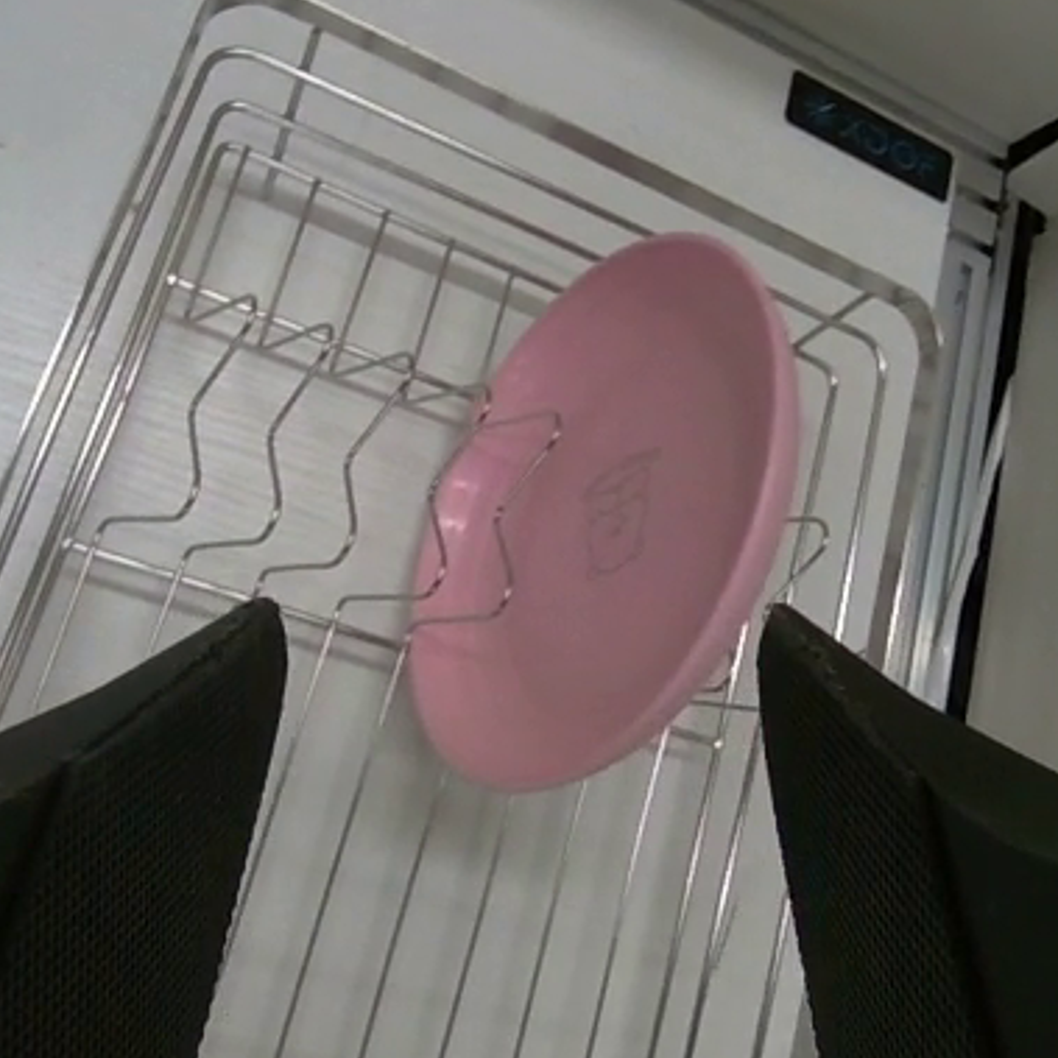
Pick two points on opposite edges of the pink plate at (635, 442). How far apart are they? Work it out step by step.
True span ≈ 18.6 cm
Edge pixels: (480, 779), (741, 257)
Span in the image = √((741 - 480)² + (779 - 257)²) = 584 px
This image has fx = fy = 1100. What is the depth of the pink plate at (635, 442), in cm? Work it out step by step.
Distance = focal length · true span / span in the image = 1100 · 18.6 / 584 = 35.0 cm
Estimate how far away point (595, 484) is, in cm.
39.9
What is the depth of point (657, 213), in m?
0.52
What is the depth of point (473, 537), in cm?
43.9
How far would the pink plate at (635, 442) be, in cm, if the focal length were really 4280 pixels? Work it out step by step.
Distance = focal length · true span / span in the image = 4280 · 18.6 / 584 = 136.3 cm
